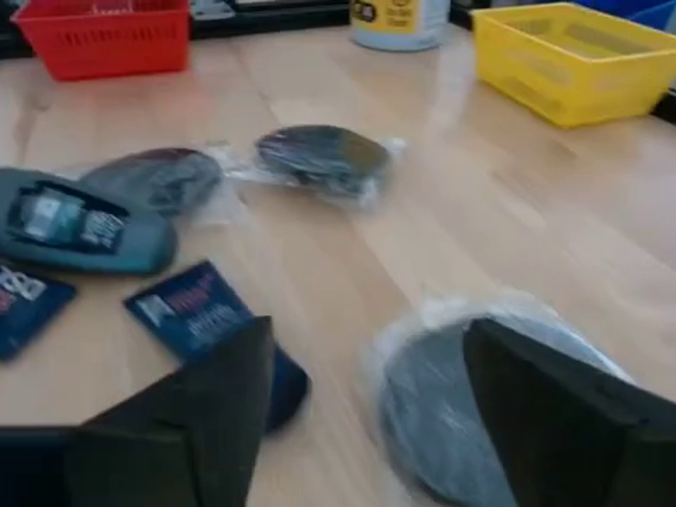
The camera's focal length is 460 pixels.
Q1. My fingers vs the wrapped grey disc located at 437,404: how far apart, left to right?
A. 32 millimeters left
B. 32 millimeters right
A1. B

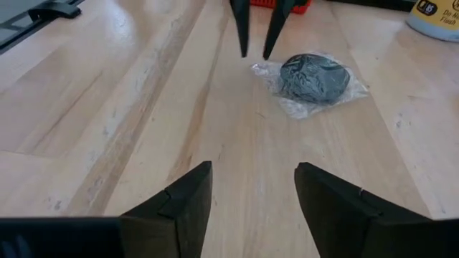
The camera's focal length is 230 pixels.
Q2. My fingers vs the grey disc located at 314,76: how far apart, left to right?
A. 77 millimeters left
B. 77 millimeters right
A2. B

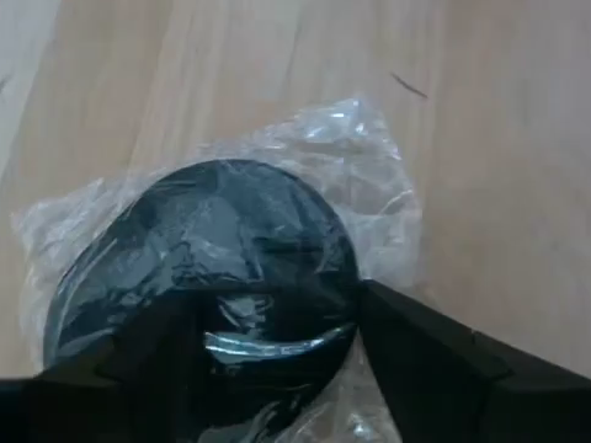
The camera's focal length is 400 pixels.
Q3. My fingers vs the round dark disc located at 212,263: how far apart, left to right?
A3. 17 millimeters left

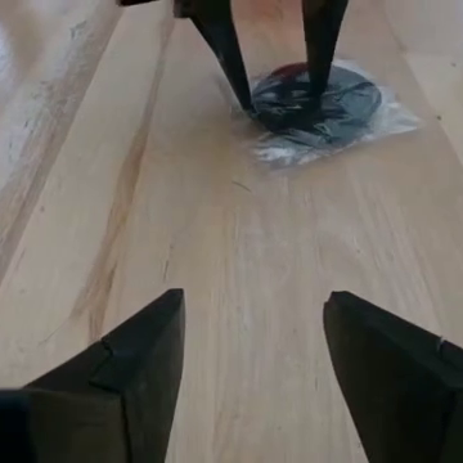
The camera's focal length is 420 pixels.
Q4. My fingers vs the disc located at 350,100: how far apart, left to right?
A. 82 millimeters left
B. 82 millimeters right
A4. B

